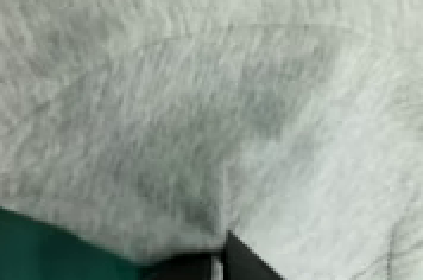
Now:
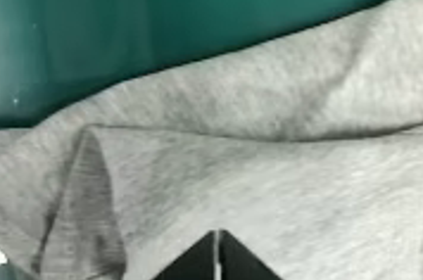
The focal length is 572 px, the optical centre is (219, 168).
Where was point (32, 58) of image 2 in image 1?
out of view
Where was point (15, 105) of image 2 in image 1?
out of view
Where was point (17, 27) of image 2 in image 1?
out of view
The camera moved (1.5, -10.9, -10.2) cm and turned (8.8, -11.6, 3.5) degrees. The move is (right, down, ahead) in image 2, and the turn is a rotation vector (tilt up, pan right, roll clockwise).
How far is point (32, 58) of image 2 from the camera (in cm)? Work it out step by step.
Match in image 1: out of view, so can't triangulate
Depth by eye ≈ 24.1 cm
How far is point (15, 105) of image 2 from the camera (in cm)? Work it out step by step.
Match in image 1: out of view, so can't triangulate
Depth by eye ≈ 24.3 cm
